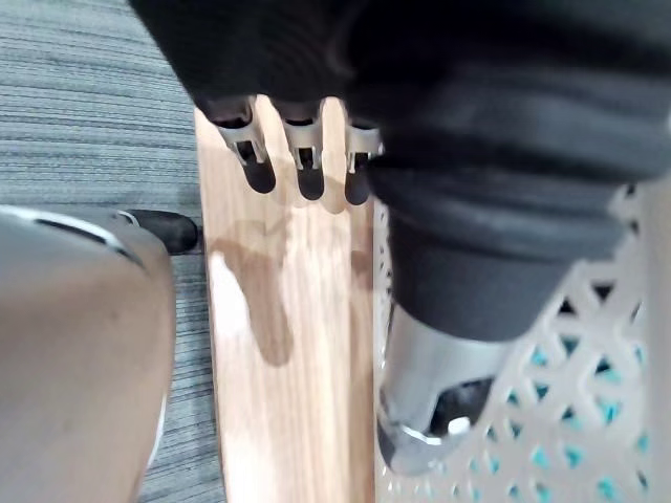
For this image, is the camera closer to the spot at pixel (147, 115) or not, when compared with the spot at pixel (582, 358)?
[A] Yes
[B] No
[B]
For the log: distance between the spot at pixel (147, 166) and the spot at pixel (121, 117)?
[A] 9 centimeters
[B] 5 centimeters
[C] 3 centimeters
[A]
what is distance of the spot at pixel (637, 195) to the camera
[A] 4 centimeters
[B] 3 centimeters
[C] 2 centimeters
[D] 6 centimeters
[D]
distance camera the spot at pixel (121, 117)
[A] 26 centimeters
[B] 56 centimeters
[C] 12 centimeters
[B]
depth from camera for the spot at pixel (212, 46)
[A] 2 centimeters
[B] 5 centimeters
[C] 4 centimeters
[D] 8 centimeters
[B]
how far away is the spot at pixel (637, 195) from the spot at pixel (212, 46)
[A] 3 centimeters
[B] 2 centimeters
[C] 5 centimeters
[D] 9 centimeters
[D]
